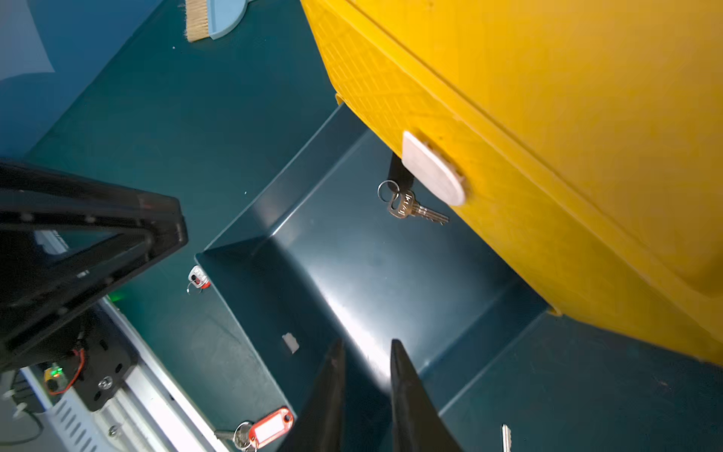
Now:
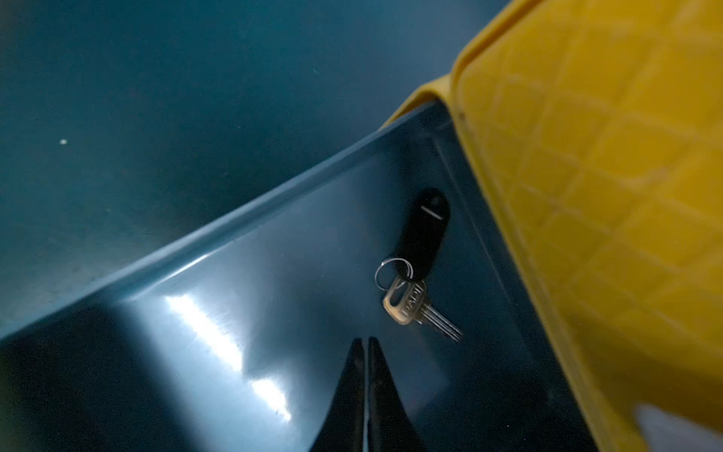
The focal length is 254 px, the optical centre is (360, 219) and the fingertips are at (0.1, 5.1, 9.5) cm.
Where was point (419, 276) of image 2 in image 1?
[405, 188]
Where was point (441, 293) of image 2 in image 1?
[423, 196]
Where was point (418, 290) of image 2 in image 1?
[408, 197]
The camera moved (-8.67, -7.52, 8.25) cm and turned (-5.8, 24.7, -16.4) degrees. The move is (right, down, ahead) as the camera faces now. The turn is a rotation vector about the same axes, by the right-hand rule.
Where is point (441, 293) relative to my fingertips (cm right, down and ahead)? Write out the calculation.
Match in image 1: (423, 196)
Lens distortion: small
Corrected for the turn = (423, 196) rotated by (5.8, -24.7, 16.4) degrees = (321, 173)
Shift in x = 321 - 441 = -120 px
Pixels from centre = 321 - 360 = -39 px
Depth = (focal length * move right - pixels from centre * move ahead) / shift = (254 * (-8.67) - (-39) * 8.25) / (-120) = (-2202.18 - (-321.75)) / (-120) = -1880.43 / (-120) = 15.7 cm
Right of the camera ~ 5.1 cm
Down from the camera ~ 4.3 cm
Offset = (right, down, depth) - fingertips = (5.1, 4.3, 15.7) - (0.1, 5.1, 9.5) = (5.0, -0.8, 6.2) cm
If I closed now, would that point be between the fingertips? no
